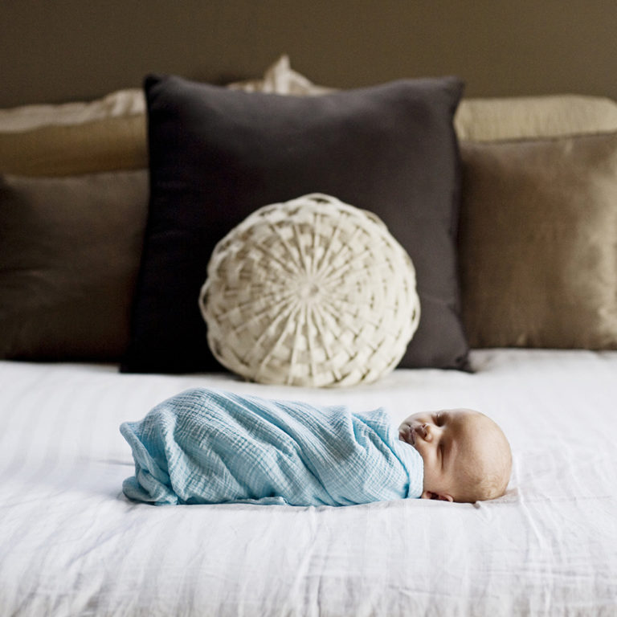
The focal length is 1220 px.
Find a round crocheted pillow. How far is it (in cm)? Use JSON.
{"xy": [310, 295], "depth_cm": 198.4}
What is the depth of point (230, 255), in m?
2.037
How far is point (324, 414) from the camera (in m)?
1.521
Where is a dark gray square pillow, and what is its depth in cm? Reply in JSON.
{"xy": [288, 165], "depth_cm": 215.8}
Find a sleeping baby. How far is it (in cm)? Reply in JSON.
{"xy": [309, 453], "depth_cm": 146.9}
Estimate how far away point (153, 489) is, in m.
1.464
